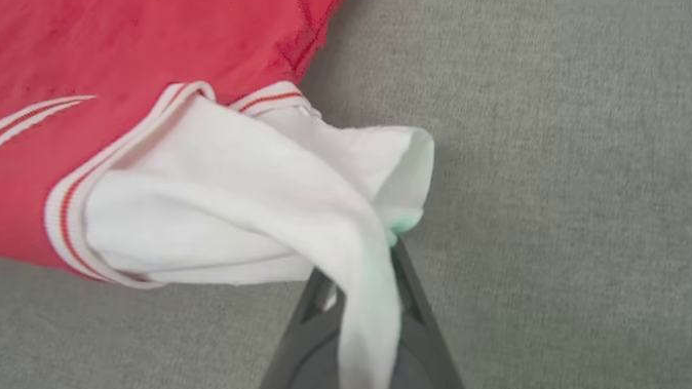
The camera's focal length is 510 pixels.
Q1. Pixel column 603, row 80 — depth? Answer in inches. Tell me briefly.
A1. Pixel column 603, row 80 is at a depth of 8.1 in.

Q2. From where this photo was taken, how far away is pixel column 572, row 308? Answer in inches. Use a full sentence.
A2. The camera is separated from pixel column 572, row 308 by 7.0 in.

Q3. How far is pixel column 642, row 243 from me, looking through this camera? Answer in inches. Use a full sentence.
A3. The image puts pixel column 642, row 243 at a depth of 7.1 in.

